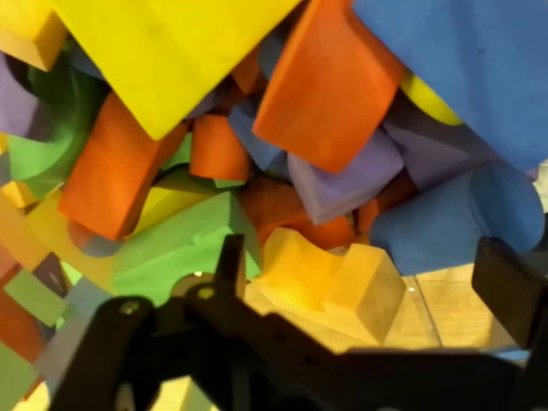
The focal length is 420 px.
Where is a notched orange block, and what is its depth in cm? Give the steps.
Location: (338, 73)
Endpoints: (297, 155), (363, 24)
Apparent size = √((363 - 297)² + (155 - 24)²) = 147 px
Actual size ≈ 4.8 cm
Depth = focal length × actual size / apparent size = 420 × 4.8 / 147 = 13.7 cm
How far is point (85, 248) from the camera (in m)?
0.24
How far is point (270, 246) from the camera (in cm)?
24.1
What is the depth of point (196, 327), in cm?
10.7
